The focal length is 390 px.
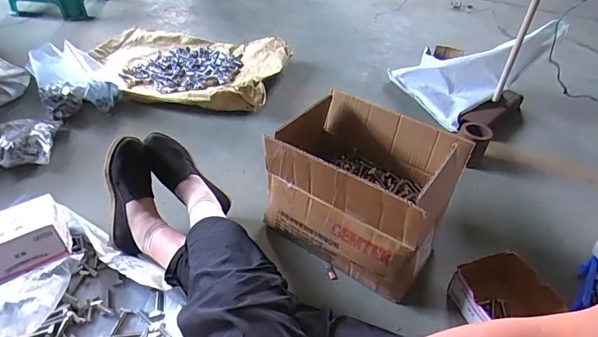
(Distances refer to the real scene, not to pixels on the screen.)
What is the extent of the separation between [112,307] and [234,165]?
1.511ft

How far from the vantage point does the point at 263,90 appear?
1.322 metres

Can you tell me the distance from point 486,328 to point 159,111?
1.171 metres

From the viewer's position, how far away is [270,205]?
881 mm

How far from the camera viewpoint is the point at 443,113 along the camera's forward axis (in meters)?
1.345

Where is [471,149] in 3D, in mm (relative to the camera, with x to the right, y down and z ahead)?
(339, -37, 772)

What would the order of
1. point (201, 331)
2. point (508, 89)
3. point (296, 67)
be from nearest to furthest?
point (201, 331), point (508, 89), point (296, 67)

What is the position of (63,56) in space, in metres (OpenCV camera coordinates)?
(-0.724, -0.344, 1.205)

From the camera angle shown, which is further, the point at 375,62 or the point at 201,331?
the point at 375,62

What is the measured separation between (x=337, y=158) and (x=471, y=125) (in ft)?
1.427

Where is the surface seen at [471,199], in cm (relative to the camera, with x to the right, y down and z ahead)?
(45.5, 8.1, 103.1)

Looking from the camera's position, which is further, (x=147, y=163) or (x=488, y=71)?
(x=488, y=71)

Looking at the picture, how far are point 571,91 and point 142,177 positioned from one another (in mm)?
1522

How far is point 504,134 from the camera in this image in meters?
1.329

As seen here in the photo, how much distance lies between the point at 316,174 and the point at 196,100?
70.1cm

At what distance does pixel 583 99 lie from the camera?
1437mm

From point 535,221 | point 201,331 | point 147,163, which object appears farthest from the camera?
point 535,221

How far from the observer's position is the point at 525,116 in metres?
1.407

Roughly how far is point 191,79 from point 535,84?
49.50 inches

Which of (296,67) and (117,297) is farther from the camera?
(296,67)

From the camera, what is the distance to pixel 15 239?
0.729 m

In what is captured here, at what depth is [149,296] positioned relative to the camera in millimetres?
767

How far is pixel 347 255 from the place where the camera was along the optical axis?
0.786 meters
